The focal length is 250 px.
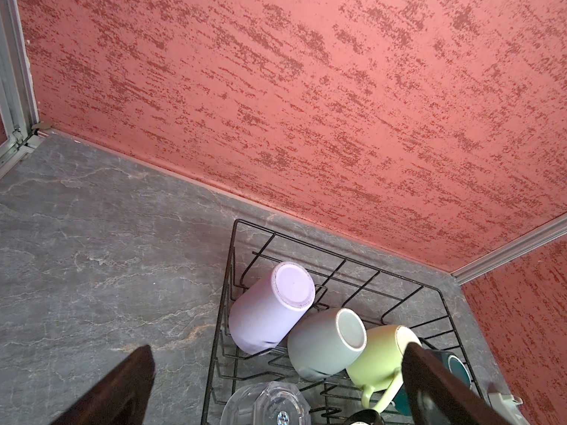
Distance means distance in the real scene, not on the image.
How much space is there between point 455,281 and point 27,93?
3.733ft

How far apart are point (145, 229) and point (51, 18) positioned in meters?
0.302

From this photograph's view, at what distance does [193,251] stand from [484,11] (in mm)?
539

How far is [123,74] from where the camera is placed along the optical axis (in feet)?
1.300

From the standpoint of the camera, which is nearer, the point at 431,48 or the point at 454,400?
the point at 454,400

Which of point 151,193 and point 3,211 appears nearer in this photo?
point 3,211

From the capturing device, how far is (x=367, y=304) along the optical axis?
1.879 ft

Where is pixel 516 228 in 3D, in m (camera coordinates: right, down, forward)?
(0.646, 0.041, 0.714)

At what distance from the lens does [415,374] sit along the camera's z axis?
8.8cm

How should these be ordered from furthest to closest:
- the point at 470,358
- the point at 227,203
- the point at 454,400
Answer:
1. the point at 470,358
2. the point at 227,203
3. the point at 454,400

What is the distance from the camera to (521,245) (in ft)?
2.437

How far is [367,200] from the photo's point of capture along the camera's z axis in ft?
2.004

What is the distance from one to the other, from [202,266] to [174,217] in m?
0.103

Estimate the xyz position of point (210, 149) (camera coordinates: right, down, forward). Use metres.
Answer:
(-0.147, -0.117, 0.498)

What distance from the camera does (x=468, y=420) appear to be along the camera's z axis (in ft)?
0.212

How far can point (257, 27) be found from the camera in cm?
35.4

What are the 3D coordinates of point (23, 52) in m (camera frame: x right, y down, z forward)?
(-0.387, -0.223, 0.365)

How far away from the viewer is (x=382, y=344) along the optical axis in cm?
39.3

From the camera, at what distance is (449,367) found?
1.262 ft

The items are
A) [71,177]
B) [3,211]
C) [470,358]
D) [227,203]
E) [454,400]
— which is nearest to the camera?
[454,400]

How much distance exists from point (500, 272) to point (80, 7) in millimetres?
1131

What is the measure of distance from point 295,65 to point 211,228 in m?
0.300
